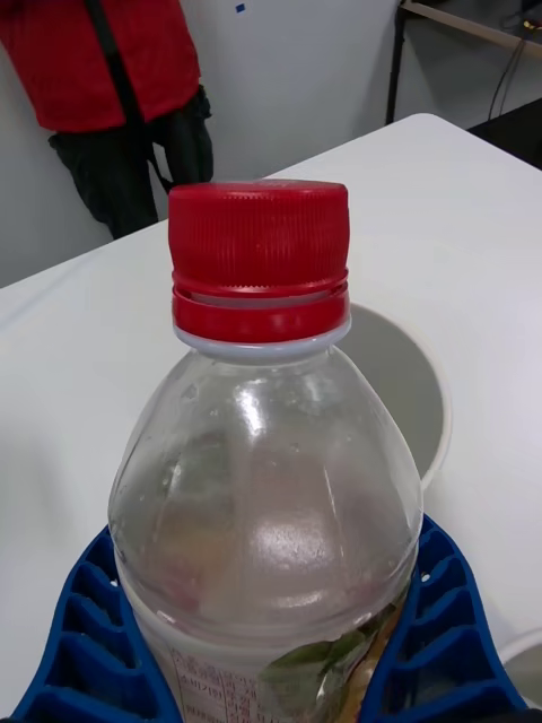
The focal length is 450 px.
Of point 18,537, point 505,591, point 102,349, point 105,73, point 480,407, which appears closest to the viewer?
point 505,591

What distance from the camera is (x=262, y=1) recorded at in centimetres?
145.9

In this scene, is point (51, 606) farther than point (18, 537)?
No

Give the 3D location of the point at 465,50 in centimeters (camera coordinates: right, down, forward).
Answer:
(90.5, -142.8, 198.7)

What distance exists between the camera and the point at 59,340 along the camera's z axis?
2.271 ft

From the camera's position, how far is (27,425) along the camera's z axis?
0.601 meters

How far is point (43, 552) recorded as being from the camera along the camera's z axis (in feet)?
1.634

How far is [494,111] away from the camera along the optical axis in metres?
2.327

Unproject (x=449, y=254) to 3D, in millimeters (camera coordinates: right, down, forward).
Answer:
(296, -178, 713)

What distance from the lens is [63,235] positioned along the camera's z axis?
167.4 cm

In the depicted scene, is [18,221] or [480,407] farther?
[18,221]

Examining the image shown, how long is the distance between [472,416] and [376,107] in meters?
1.880

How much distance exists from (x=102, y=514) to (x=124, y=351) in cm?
24.6

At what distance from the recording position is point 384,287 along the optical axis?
0.687 metres

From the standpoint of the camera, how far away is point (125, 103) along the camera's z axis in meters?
1.088

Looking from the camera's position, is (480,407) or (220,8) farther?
(220,8)

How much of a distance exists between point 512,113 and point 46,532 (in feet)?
9.610

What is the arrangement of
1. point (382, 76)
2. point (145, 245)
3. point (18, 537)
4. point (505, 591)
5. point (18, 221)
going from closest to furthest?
point (505, 591)
point (18, 537)
point (145, 245)
point (18, 221)
point (382, 76)

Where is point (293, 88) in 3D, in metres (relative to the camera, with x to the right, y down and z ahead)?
(0.104, -1.079, 1.716)

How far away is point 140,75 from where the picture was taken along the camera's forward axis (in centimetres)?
104.8

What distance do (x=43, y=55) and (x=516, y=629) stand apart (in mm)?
1307

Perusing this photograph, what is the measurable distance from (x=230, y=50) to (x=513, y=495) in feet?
5.417

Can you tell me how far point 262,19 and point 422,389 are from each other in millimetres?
1664
